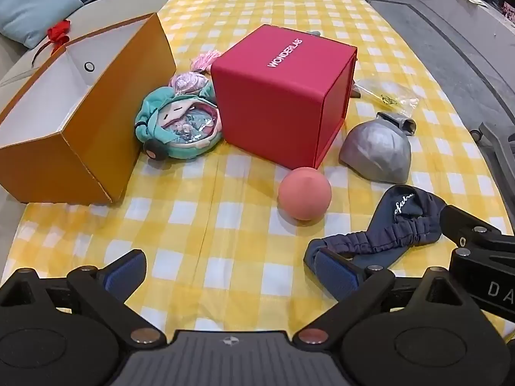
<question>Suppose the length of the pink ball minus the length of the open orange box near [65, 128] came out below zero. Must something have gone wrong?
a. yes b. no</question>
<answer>b</answer>
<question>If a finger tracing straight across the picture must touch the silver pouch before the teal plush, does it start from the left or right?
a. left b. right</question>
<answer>b</answer>
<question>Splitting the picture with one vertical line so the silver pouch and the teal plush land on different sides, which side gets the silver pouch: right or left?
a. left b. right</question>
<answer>b</answer>
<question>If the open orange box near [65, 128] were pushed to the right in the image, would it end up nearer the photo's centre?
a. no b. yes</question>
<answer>b</answer>
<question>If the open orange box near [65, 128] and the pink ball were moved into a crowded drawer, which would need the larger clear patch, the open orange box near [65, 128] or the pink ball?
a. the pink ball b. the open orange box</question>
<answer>b</answer>
